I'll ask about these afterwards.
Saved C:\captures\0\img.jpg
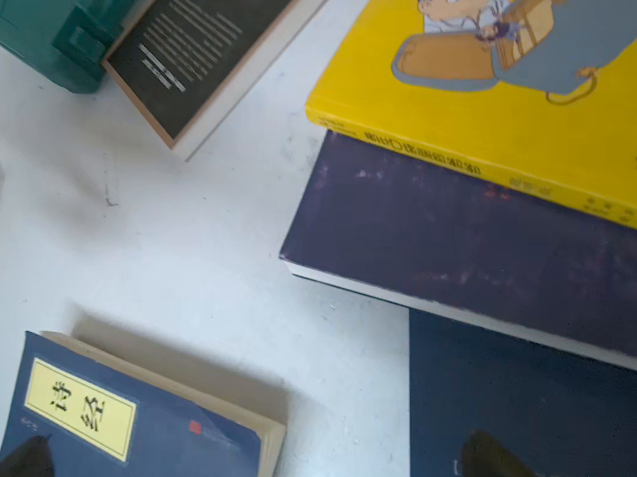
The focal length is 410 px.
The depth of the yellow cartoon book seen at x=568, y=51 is 204 mm.
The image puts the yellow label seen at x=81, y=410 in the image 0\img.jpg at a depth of 228 mm.
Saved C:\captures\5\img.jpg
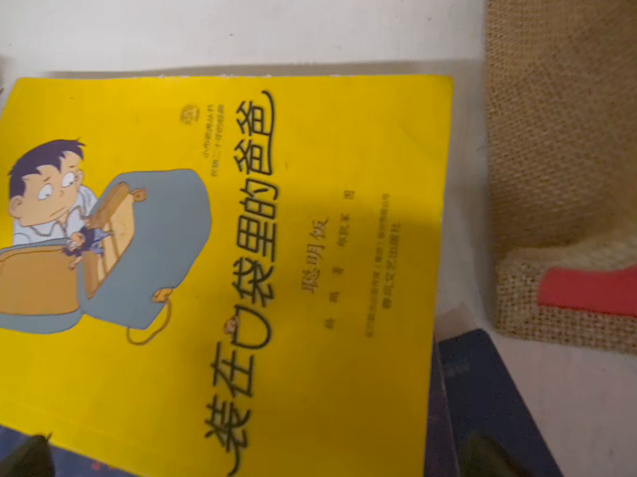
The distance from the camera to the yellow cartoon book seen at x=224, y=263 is 147 mm.
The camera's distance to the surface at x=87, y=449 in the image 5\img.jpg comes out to 128 mm.
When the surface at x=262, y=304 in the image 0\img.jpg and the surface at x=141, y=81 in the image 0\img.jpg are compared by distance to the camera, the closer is the surface at x=262, y=304 in the image 0\img.jpg.
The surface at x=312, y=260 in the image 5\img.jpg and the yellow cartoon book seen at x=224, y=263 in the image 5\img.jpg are 33 mm apart.
